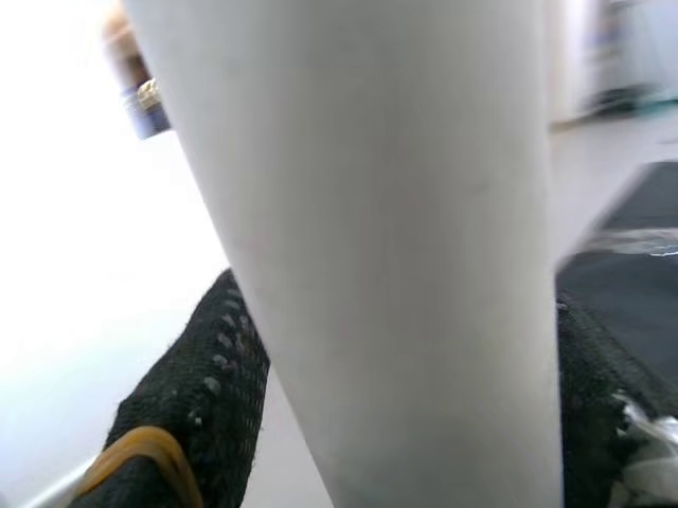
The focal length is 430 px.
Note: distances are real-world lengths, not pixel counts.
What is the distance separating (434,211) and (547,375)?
2.8cm

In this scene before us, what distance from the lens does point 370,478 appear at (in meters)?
0.062

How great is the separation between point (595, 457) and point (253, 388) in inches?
1.93

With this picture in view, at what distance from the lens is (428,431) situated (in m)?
0.057

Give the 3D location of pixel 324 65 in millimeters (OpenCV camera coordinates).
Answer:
(-2, -22, 51)

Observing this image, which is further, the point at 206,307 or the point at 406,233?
the point at 206,307

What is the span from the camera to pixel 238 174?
6.1 centimetres

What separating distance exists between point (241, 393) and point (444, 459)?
0.098ft

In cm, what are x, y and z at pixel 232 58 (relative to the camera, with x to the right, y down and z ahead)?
(-1.3, -2.4, 5.3)

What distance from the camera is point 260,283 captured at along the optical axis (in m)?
0.063

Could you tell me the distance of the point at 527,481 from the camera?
0.199ft

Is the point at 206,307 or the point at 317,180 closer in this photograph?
the point at 317,180

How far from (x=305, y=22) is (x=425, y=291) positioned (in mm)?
38

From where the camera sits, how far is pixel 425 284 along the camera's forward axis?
61 millimetres

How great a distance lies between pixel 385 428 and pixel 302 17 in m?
0.053

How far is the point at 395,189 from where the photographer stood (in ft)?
0.185

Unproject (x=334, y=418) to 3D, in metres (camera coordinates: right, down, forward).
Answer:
(-0.001, 0.024, 0.059)

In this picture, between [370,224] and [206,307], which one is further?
[206,307]

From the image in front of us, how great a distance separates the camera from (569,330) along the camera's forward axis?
63mm

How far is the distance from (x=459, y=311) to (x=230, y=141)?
40 millimetres

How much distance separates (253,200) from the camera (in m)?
0.062
